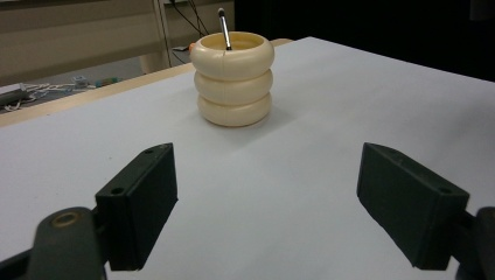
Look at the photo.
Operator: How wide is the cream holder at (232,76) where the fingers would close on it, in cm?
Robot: 9.6
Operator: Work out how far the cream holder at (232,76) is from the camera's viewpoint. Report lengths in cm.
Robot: 27.9
